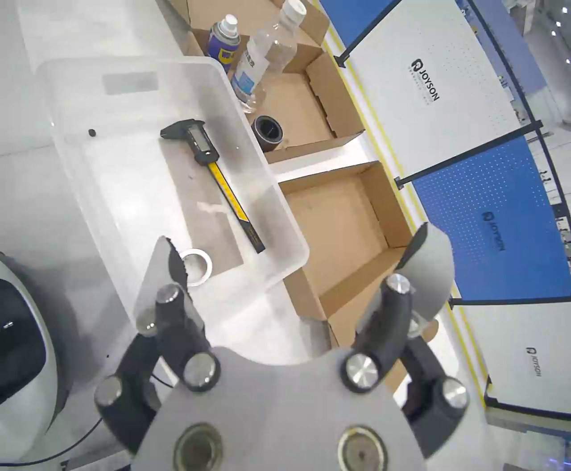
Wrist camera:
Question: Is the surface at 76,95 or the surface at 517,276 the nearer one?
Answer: surface at 76,95

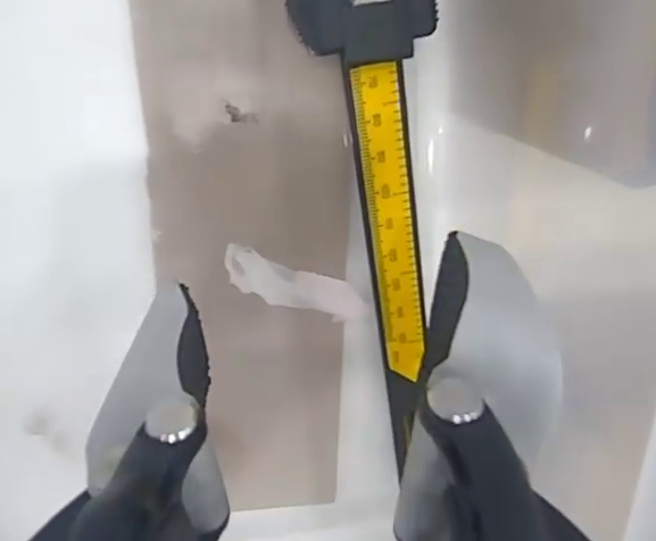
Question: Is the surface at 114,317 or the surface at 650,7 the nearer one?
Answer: surface at 650,7

